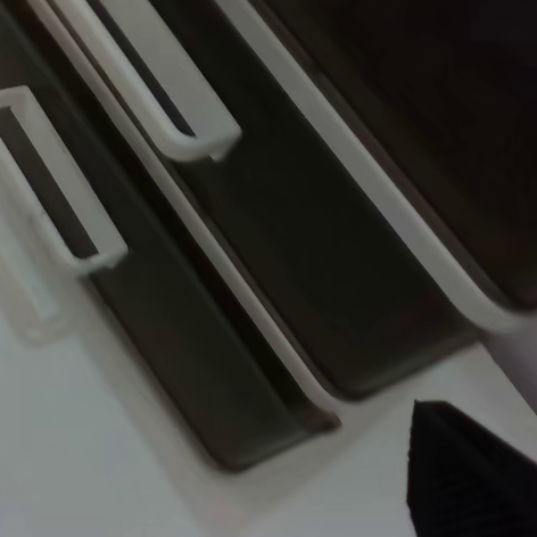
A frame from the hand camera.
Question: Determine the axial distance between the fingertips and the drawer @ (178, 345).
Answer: 217 mm

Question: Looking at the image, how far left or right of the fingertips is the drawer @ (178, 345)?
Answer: left by 2 mm

